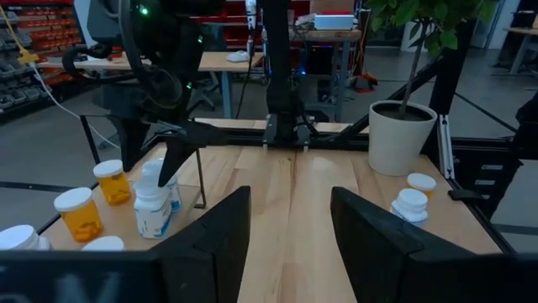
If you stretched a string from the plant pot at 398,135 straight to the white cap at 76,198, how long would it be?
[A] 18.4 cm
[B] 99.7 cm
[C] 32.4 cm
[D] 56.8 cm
D
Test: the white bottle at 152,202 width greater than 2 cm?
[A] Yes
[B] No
A
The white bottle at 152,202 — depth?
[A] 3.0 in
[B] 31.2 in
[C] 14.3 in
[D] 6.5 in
C
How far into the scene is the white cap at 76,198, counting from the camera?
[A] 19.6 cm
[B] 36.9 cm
B
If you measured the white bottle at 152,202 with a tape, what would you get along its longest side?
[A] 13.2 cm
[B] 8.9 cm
B
